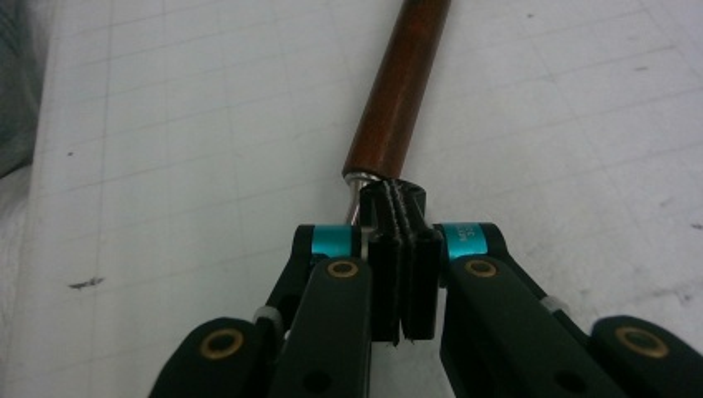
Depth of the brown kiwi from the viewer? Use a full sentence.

This image doesn't seem to have a brown kiwi in it.

How far is point (x=539, y=85) from me, looking through this camera? Use a full sentence.

The estimated depth of point (x=539, y=85) from the camera is 12.9 centimeters.

depth check: the wooden handle vs point (x=315, y=184), which is farther
Use a full sentence.

Of the two, the wooden handle and point (x=315, y=184), the farther is point (x=315, y=184).

